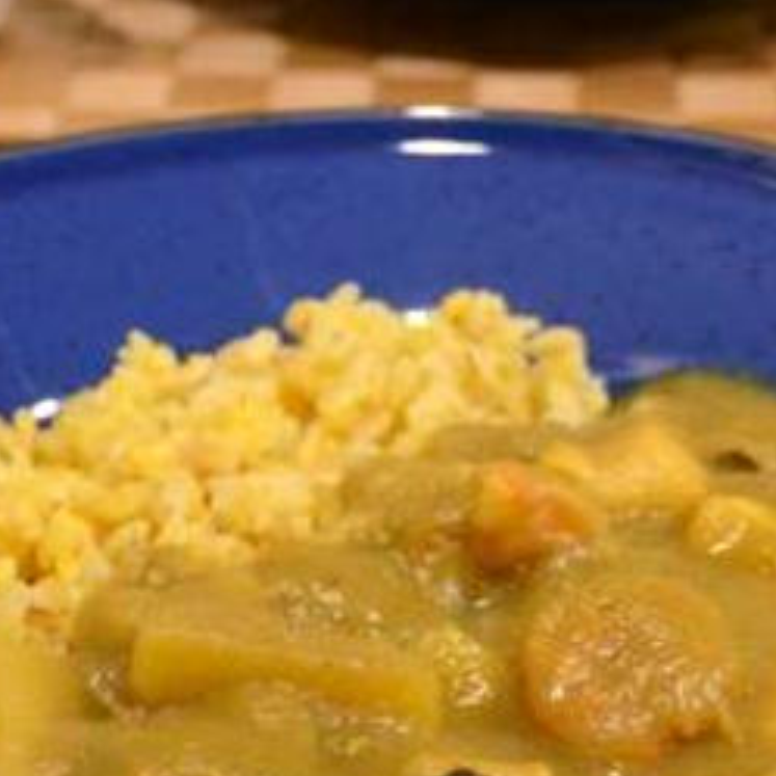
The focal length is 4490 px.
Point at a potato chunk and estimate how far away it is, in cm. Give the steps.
Pixel: (275, 656)
Edges: (135, 643), (440, 687)
Size in pixels = √((440 - 135)² + (687 - 643)²) = 308 px
Actual size ≈ 4.4 cm
Depth = focal length × actual size / size in pixels = 4490 × 4.4 / 308 = 64.1 cm
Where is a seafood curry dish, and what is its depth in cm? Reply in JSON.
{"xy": [481, 684], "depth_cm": 65.3}
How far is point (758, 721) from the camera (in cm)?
64.9
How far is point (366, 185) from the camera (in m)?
0.763
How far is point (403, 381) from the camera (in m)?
0.723
